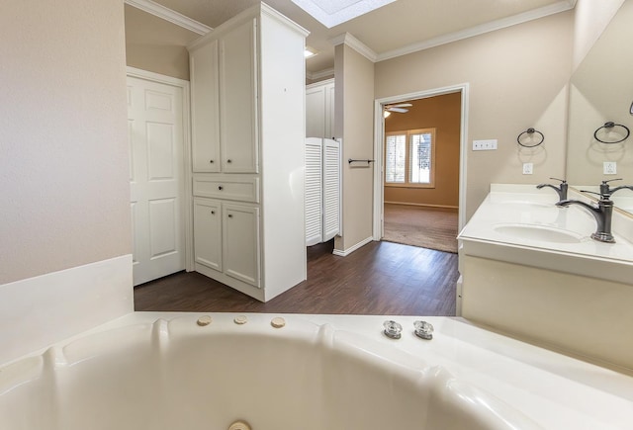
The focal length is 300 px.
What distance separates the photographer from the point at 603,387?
0.76 m

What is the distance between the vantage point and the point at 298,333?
1.08m

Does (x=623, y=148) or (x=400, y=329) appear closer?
(x=400, y=329)

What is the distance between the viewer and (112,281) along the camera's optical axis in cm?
113

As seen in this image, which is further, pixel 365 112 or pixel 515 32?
pixel 365 112

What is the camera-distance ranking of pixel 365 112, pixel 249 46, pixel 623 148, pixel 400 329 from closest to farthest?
pixel 400 329 → pixel 623 148 → pixel 249 46 → pixel 365 112

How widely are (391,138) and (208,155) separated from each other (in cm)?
651

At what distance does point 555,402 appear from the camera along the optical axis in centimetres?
73

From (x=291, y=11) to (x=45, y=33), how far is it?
93.6 inches

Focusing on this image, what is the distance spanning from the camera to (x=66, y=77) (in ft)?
3.22

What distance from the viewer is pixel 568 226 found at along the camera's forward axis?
1.49m

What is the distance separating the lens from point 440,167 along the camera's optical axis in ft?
25.1

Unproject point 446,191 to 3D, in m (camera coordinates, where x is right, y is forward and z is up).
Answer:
(3.27, 7.60, 0.60)

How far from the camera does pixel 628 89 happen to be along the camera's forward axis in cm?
145

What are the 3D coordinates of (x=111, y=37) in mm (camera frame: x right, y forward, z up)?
(-739, 1088, 641)

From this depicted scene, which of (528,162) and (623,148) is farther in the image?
(528,162)

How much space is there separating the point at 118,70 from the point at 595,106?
2.68 m

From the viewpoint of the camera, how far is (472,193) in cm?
332

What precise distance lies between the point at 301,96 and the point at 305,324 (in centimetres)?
210

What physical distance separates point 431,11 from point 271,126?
1.94 m

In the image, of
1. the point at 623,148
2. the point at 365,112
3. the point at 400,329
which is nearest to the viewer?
the point at 400,329

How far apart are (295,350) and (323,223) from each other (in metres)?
2.24

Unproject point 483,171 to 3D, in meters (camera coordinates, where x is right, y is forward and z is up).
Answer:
(1.78, 3.23, 0.46)
